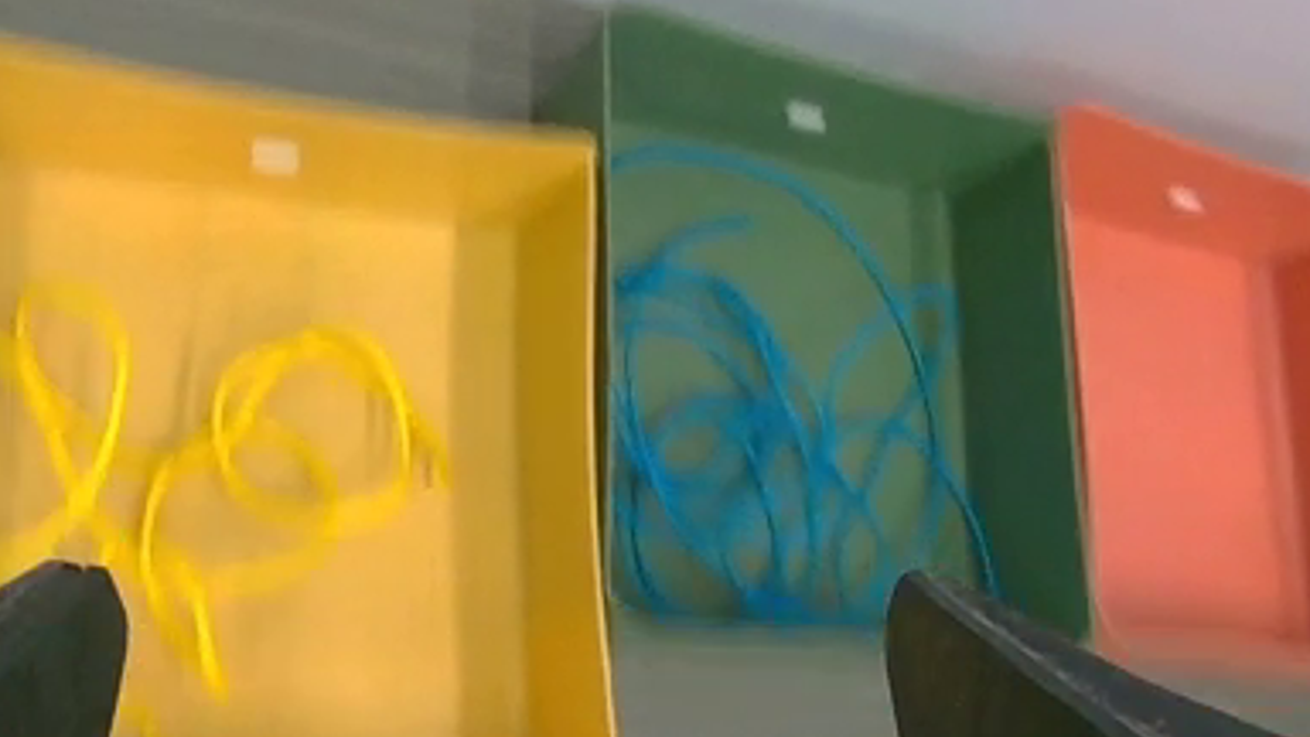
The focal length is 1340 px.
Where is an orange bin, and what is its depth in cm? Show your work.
Location: (1253, 486)
Endpoints: (1237, 160), (1275, 670)
Size in pixels = sqrt((1275 - 1237)^2 + (670 - 160)^2) = 511 px
True size: about 20.3 cm
Depth = focal length * true size / size in pixels = 1340 * 20.3 / 511 = 53.2 cm
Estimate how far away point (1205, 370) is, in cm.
58.0
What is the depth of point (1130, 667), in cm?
51.3
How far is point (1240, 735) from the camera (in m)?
0.094
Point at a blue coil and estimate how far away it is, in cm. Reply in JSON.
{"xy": [745, 482], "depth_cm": 46.8}
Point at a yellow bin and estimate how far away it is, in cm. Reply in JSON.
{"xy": [428, 680], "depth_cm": 40.8}
